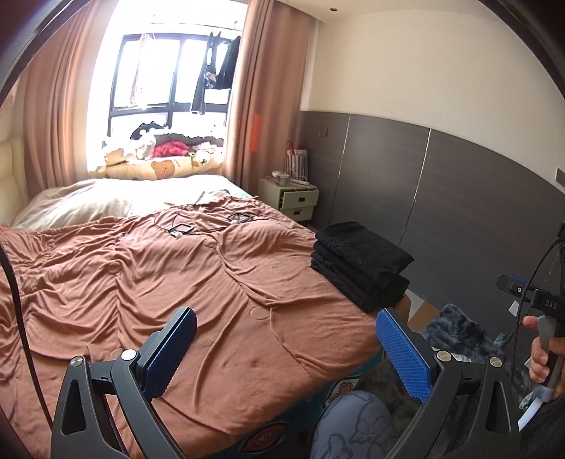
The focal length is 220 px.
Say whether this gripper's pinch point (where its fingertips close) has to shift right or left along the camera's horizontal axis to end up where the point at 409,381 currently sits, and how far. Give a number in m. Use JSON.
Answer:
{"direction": "right", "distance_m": 0.058}

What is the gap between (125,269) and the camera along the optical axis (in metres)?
0.57

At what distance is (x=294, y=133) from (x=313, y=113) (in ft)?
0.96

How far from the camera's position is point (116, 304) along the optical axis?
1.499ft

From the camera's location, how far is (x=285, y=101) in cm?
173.8

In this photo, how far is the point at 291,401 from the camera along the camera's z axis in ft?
1.13

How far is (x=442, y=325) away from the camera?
103.9 cm

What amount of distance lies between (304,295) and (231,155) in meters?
1.47

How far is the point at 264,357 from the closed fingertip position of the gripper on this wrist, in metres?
0.36

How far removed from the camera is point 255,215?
1.07 meters

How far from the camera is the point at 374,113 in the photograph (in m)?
1.32

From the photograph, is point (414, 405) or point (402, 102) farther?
point (402, 102)

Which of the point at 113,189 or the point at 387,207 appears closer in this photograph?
the point at 113,189

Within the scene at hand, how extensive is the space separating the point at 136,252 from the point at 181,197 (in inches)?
22.81

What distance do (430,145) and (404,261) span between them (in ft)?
3.15

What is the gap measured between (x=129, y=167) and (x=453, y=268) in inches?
94.16

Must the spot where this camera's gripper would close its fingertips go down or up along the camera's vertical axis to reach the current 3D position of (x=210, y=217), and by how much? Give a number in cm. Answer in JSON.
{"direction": "up", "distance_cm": 15.6}

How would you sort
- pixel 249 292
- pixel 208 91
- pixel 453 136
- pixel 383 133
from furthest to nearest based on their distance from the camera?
pixel 208 91
pixel 383 133
pixel 453 136
pixel 249 292

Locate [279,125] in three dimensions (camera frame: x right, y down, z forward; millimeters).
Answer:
(-35, -1117, 1833)

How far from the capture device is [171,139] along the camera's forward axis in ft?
5.08

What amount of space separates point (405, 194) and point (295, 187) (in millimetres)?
899

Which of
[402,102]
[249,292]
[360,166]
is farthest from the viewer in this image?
[360,166]

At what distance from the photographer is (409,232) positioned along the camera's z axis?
1.29 meters

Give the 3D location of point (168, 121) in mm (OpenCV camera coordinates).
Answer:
(-1233, -1319, 1832)

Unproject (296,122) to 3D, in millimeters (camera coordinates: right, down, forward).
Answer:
(129, -1227, 1939)

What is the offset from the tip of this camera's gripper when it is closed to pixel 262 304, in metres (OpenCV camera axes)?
(-0.055, 0.123, 0.436)

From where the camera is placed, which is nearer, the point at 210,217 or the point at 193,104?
the point at 210,217
